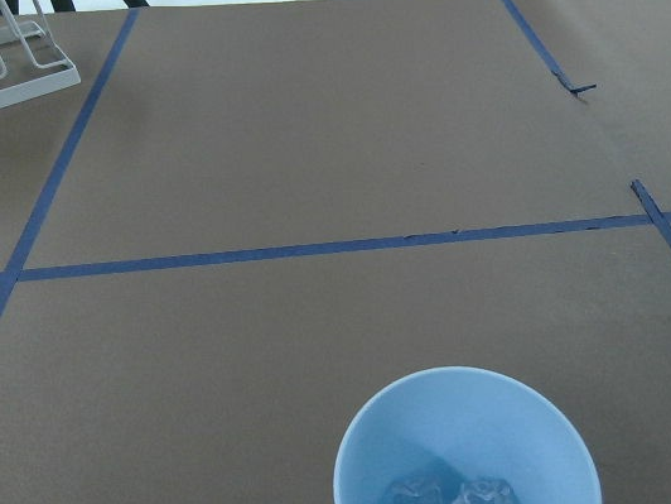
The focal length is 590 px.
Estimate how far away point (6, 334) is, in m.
0.31
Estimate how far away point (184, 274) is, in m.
0.34
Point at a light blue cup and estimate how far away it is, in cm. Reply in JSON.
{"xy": [449, 423], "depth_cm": 21.1}
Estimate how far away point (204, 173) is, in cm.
41.5
